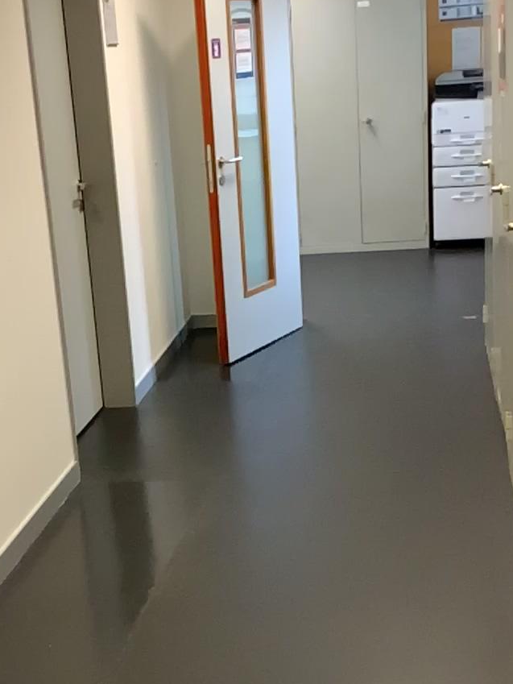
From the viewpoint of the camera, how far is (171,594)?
3757 millimetres

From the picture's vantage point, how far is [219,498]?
4.58 m

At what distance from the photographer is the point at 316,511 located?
4.40m

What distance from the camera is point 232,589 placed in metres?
3.78

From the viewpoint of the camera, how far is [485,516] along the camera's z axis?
13.9 feet

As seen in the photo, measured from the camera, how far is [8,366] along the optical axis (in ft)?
13.7

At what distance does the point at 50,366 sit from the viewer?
15.6 ft

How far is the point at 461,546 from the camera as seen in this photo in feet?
13.1
